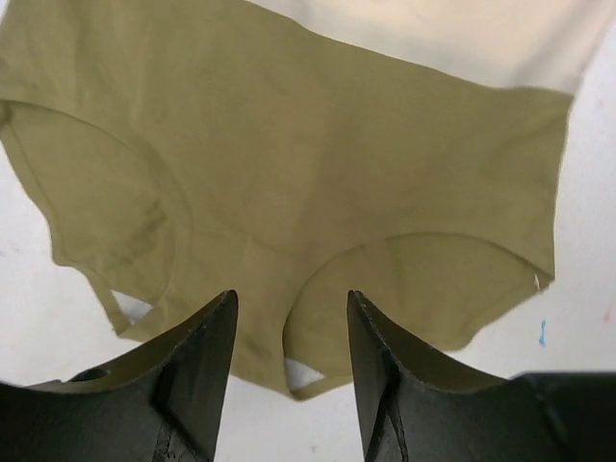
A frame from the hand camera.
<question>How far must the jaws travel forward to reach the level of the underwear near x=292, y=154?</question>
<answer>about 91 mm</answer>
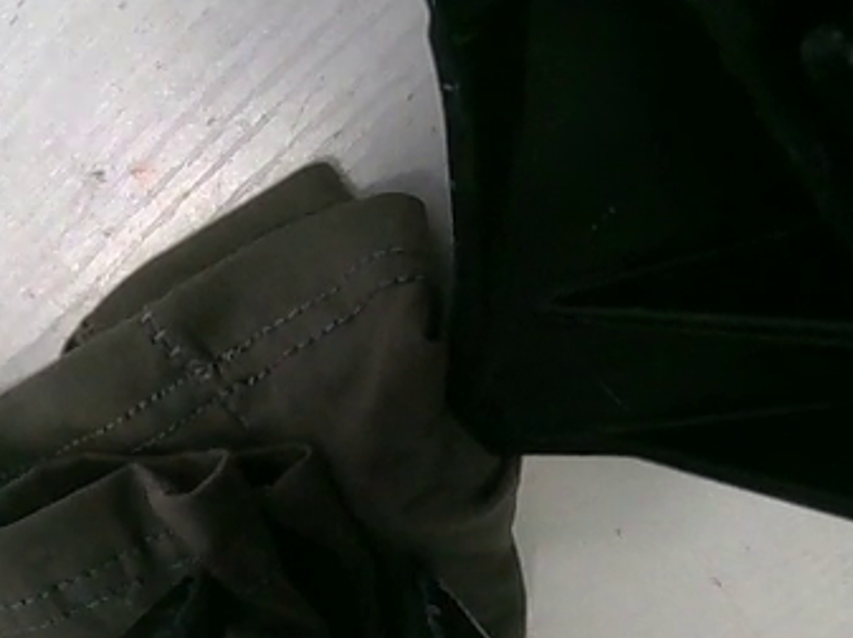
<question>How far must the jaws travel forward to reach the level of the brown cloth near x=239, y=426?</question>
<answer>about 12 mm</answer>
